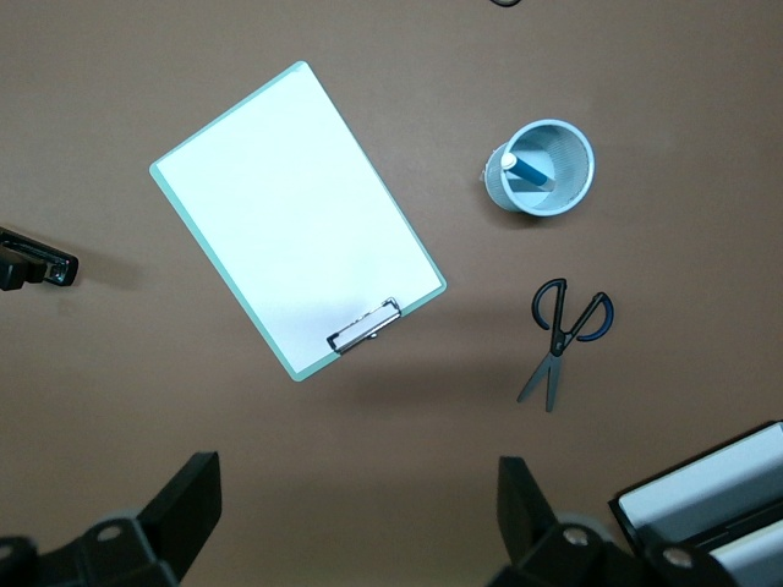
> Still short of the blue marker seen at (529,171) after the jaws advance 70 cm straight ahead? Write 1 for yes and 0 for no.
0
> Which direction, left or right, aligns the end effector with the blue marker seen at (529,171)? Answer in a sentence.
For the blue marker seen at (529,171), it's right.
> how far is the blue marker seen at (529,171) off the gripper line vertically in the hand cam
Tell me briefly.
A correction of 14.6 cm up.
